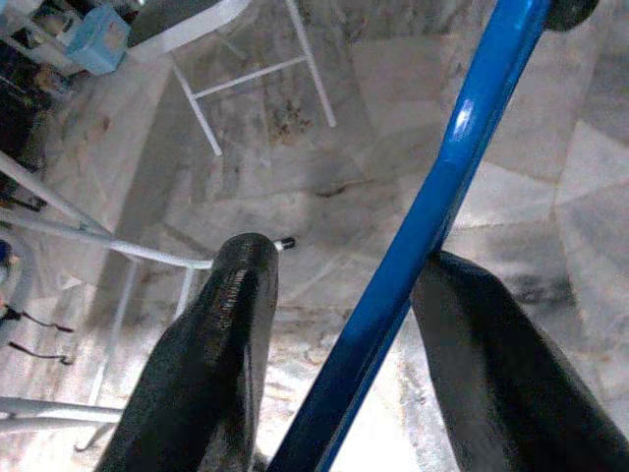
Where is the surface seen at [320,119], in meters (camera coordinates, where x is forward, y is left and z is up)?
(1.058, -0.005, 0.311)

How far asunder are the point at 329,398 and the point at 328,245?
31.87 inches

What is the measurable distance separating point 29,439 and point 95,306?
0.395 m

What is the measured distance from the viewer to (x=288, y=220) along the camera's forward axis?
96.4cm

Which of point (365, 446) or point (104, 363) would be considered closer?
point (365, 446)

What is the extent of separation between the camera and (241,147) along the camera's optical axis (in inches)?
46.00

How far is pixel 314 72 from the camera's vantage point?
947 mm

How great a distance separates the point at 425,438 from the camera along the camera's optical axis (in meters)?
0.665

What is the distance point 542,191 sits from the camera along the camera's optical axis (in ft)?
2.426

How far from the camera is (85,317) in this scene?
1.198 m

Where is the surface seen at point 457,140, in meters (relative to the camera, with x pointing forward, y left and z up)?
(0.090, -0.031, 0.022)

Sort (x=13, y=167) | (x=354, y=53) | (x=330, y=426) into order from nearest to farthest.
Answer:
(x=330, y=426) < (x=13, y=167) < (x=354, y=53)

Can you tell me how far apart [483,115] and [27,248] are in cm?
84.7

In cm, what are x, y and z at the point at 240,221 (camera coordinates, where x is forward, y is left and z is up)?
(104.2, 20.6, 3.8)

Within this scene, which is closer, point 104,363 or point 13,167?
point 13,167

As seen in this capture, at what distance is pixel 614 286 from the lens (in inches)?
24.84

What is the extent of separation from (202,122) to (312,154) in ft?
1.166

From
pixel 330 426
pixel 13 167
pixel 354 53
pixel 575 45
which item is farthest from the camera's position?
pixel 354 53

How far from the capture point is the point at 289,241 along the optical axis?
2.985ft

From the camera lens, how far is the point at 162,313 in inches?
41.15

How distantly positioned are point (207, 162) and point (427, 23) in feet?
2.386

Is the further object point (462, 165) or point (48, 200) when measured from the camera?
point (48, 200)

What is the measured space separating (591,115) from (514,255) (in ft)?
1.025
